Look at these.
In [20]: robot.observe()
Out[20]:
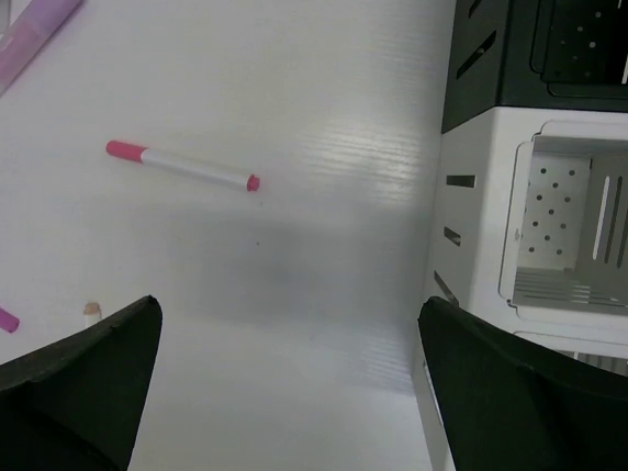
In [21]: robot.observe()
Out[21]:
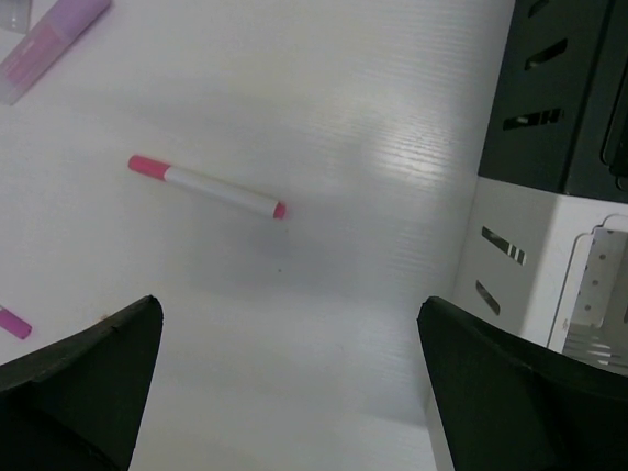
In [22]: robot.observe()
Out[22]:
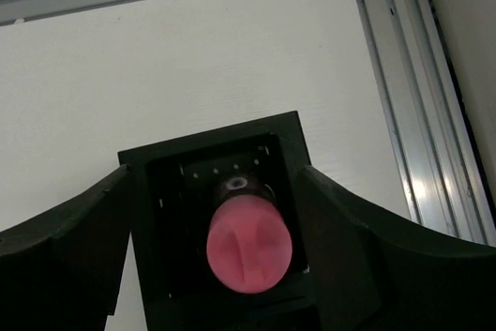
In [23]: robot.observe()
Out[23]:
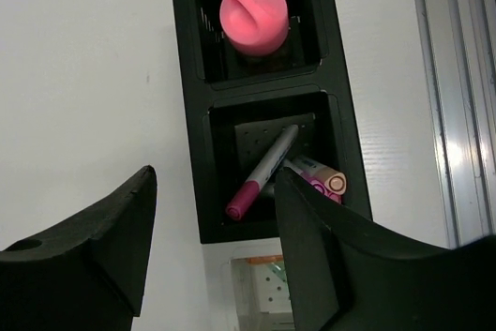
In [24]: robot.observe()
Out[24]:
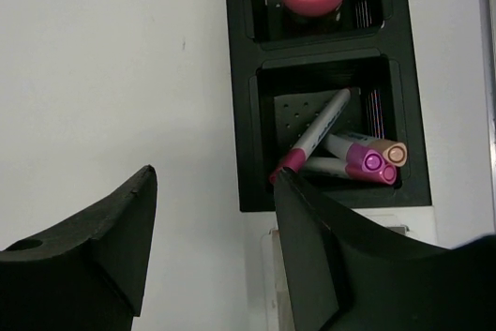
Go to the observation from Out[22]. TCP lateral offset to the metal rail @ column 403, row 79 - Right by 18.0 centimeters
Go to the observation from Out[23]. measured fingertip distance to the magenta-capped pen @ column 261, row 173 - 11.2 centimeters
